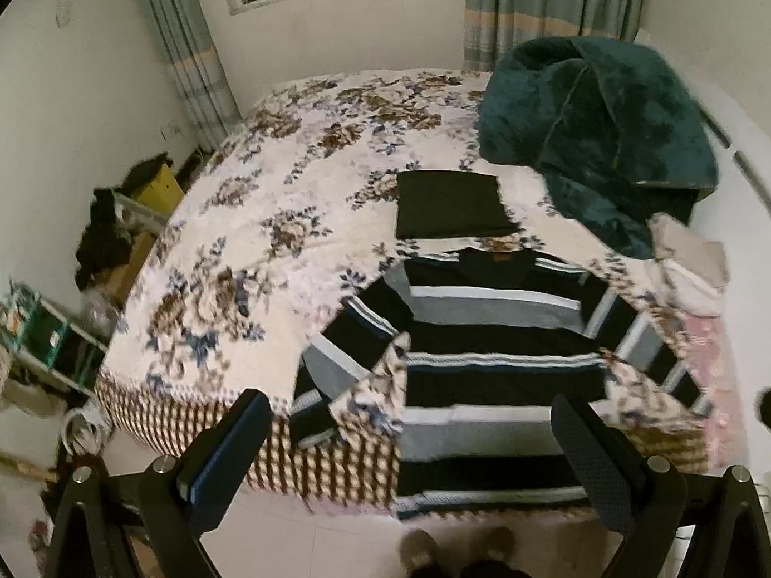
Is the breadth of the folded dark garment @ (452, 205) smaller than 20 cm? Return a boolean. False
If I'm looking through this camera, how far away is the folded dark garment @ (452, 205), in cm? 91.4
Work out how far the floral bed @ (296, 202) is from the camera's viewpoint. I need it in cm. 99.3
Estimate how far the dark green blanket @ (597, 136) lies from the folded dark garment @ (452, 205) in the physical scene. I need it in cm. 52.9
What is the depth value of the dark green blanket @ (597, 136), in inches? 34.4
